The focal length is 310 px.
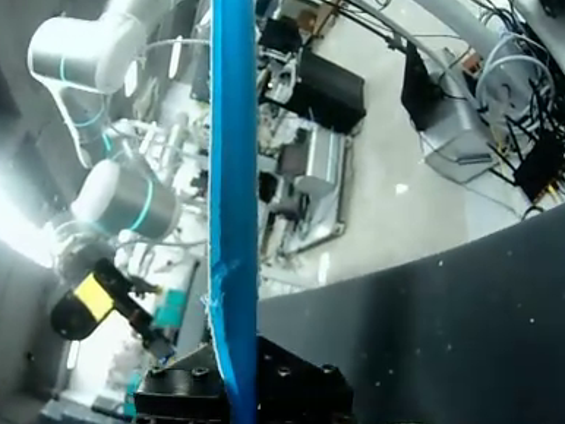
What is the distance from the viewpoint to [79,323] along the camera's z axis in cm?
28.9

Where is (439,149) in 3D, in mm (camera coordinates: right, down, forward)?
(487, -194, 854)

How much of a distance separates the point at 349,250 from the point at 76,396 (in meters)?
5.338

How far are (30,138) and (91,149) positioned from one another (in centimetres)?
307.2

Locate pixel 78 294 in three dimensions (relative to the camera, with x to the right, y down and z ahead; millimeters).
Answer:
(-173, 70, 216)

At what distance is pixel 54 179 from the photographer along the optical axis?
10.758ft

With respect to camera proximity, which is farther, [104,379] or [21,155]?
[104,379]

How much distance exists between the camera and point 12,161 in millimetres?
2236

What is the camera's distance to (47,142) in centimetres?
282.1

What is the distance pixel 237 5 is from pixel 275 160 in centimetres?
217.1

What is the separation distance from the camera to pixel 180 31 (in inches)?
181.02

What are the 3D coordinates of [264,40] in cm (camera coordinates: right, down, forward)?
(-17.6, -228.0, 364.9)

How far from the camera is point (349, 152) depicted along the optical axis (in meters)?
2.137

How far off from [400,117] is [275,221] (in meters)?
1.812

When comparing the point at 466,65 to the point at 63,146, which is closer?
the point at 466,65

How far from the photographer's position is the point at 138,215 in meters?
0.485

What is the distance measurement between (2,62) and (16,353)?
4.141 metres

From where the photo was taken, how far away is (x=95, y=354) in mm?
4193

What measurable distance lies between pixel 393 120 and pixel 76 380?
588.1 centimetres

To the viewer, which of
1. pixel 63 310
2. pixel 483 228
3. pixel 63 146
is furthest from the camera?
pixel 63 146

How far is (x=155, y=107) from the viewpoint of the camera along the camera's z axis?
4.972 meters

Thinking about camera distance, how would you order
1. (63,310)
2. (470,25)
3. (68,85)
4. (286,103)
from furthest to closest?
1. (286,103)
2. (470,25)
3. (68,85)
4. (63,310)

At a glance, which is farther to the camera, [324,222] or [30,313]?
[30,313]
